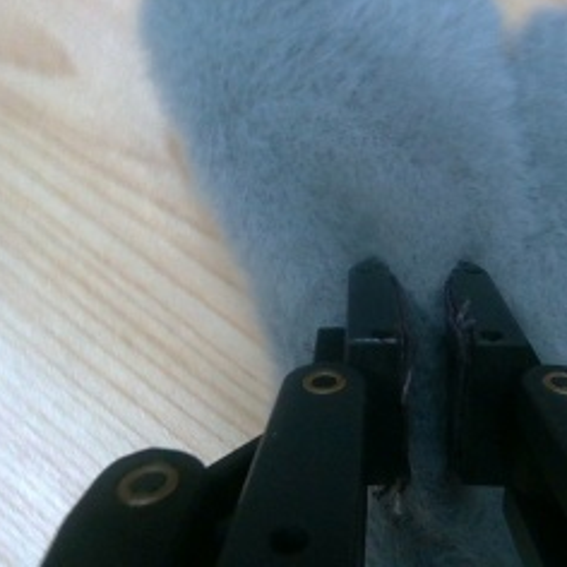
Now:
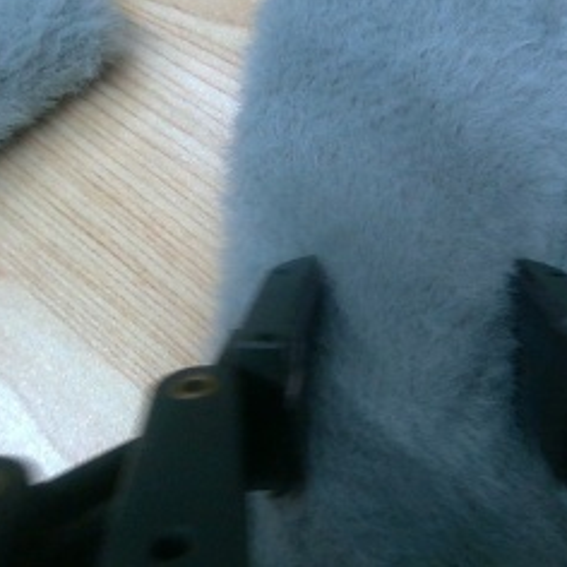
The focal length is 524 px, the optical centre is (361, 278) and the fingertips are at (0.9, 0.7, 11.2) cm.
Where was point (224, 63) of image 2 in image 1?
[9, 115]
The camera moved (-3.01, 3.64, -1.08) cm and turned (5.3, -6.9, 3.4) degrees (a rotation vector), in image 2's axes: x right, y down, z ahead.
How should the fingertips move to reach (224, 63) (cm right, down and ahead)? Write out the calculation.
Same point in image 1: (9, 115)
Lens distortion: small
Without the rotation = (9, 115) rotated by (-5.3, 6.9, -3.4) degrees = (94, 193)
Parallax in x = 94 − 224 = -130 px
Pixels from centre = 94 − 361 = -267 px
Depth = (focal length × move right − pixels from centre × move ahead) ÷ parallax = (524 × (-3.01) − (-267) × (-1.08)) ÷ (-130) = (-1577.24 − 288.36) ÷ (-130) = -1865.6 ÷ (-130) = 14.4 cm
Right of the camera = (x − centre x) × depth ÷ focal length = (224 − 361) × 14.4 ÷ 524 = -3.8 cm
Down from the camera = (y − centre y) × depth ÷ focal length = (63 − 278) × 14.4 ÷ 524 = -5.9 cm
From the fingertips = (right, down, depth) − fingertips = (-3.8, -5.9, 14.4) − (0.9, 0.7, 11.2) = (-4.7, -6.6, 3.2) cm
Would closing now pinch that exact spot? no
